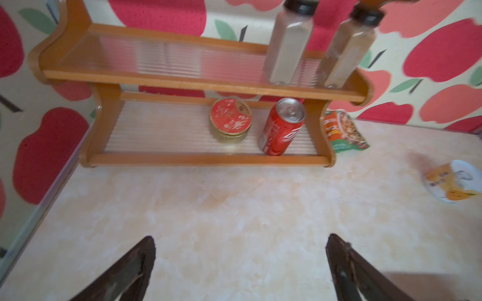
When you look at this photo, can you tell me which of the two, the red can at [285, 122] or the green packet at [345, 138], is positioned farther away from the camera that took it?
the green packet
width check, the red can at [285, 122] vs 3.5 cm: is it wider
yes
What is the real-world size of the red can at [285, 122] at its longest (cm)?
11.9 cm
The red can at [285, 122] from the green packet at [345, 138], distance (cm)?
22.6 cm
